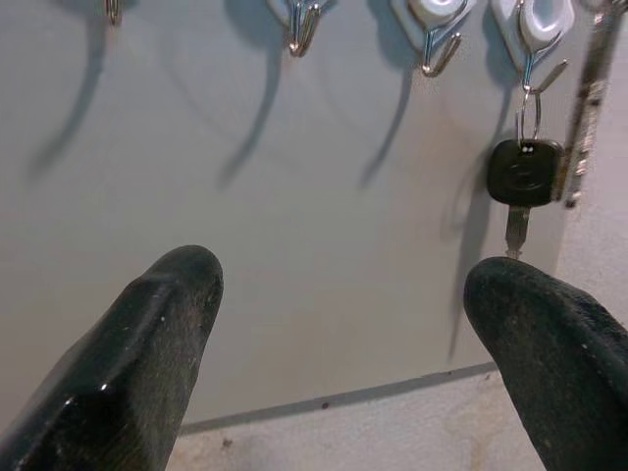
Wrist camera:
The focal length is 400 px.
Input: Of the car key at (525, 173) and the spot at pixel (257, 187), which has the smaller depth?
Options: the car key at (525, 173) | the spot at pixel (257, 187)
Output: the spot at pixel (257, 187)
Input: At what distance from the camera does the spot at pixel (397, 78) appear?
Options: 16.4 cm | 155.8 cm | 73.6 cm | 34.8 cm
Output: 16.4 cm
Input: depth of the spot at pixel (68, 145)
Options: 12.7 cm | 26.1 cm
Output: 12.7 cm
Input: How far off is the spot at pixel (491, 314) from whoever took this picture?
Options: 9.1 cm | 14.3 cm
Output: 9.1 cm
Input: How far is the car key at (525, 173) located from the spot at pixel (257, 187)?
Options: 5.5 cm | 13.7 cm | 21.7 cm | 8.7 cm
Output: 13.7 cm
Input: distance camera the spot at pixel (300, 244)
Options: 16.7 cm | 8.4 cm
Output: 16.7 cm
